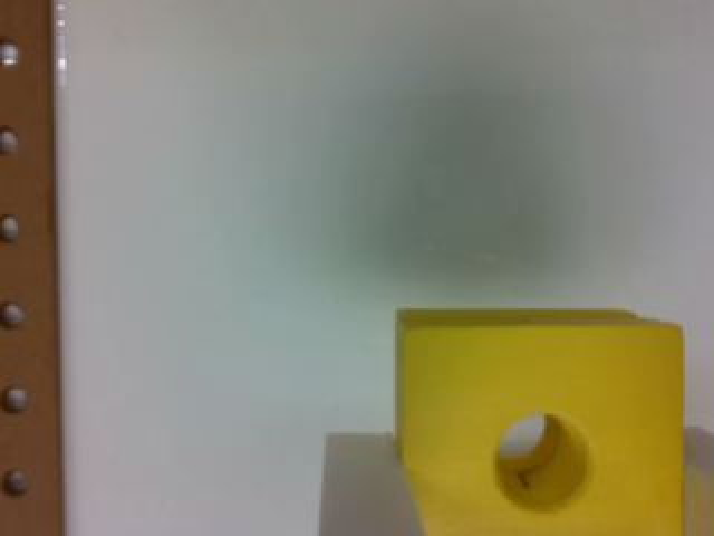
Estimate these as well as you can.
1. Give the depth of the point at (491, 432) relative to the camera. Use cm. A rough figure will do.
12 centimeters
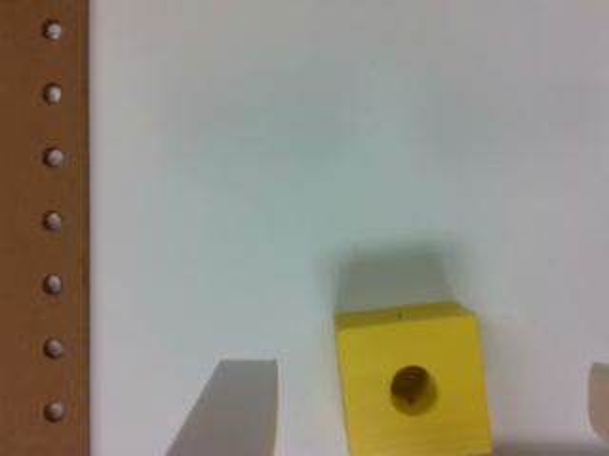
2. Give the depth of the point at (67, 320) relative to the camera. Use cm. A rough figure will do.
24 centimeters
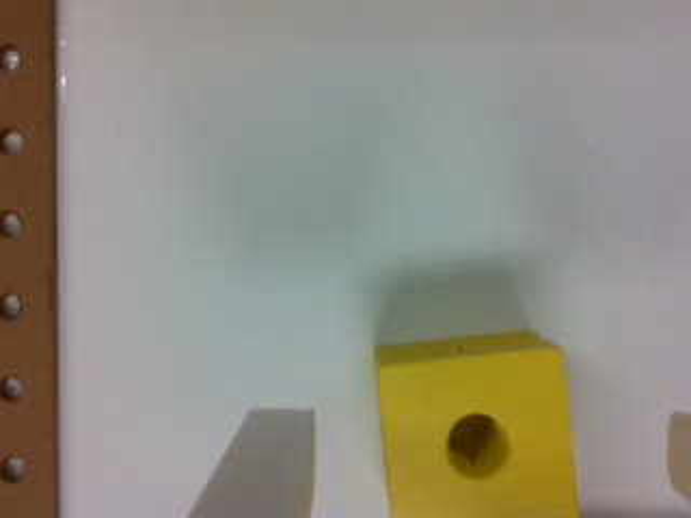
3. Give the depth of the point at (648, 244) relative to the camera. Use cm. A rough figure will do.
21 centimeters
